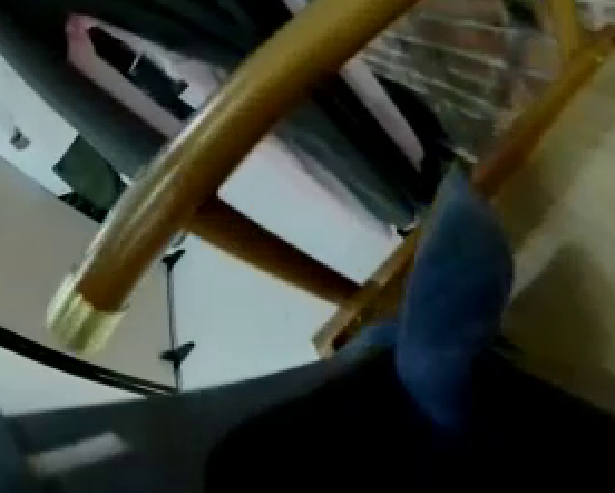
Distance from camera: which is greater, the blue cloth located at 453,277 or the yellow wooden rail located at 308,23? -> The yellow wooden rail is more distant.
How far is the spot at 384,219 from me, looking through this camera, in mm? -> It's 722 mm away.
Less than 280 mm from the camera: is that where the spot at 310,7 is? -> yep
